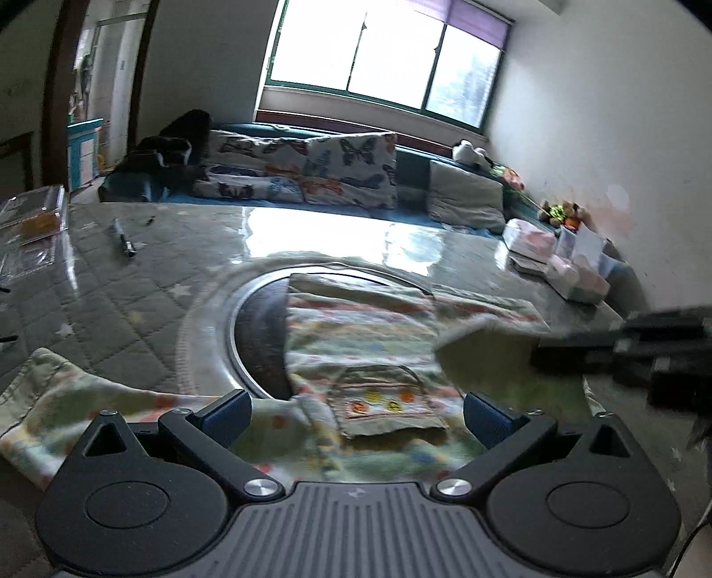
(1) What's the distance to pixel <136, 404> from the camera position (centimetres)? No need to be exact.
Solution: The camera is 18 cm from pixel <136, 404>.
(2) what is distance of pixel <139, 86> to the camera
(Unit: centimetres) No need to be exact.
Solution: 132 cm from the camera.
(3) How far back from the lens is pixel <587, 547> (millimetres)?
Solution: Close to 34 mm.
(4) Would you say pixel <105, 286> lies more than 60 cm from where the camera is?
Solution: no
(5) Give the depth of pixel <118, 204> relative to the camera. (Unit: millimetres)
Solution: Close to 450 mm.
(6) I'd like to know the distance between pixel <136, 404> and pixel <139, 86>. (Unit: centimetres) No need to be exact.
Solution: roughly 218 cm
